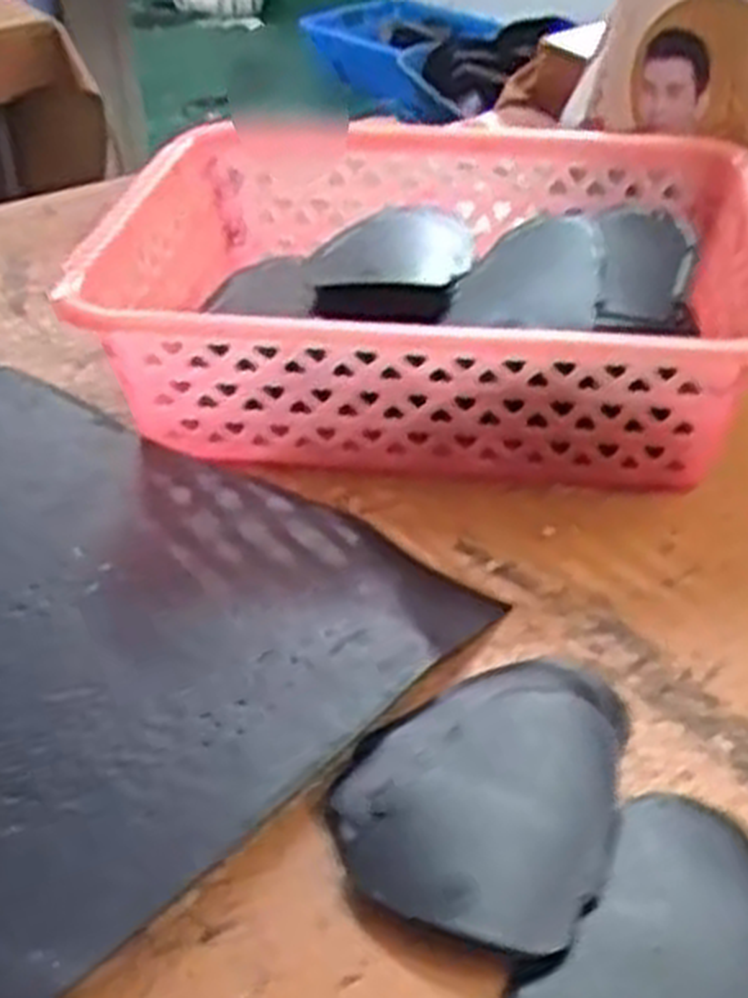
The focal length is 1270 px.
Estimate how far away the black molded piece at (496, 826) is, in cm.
56.6
